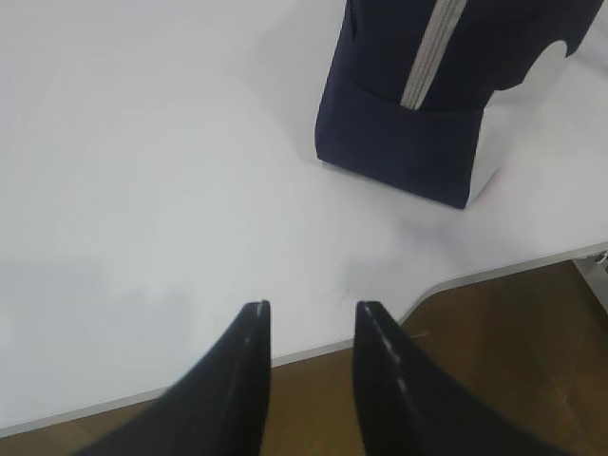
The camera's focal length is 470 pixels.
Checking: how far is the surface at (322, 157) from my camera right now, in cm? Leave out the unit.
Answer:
40.9
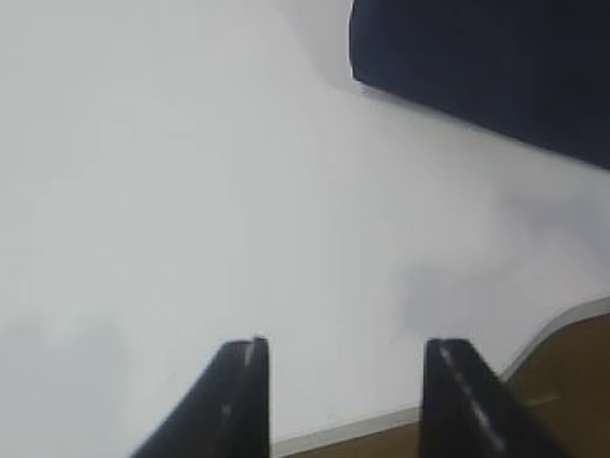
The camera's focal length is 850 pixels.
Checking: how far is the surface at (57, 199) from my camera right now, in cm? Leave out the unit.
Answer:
39.4
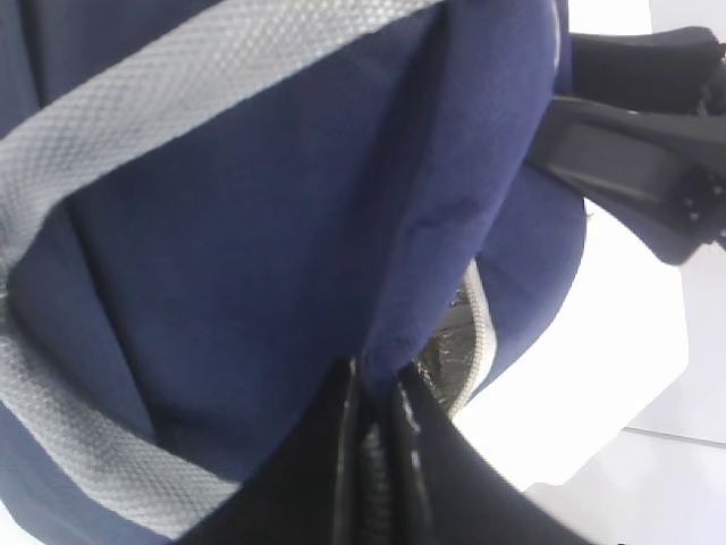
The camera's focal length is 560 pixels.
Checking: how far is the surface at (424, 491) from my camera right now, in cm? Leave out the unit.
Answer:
7.2
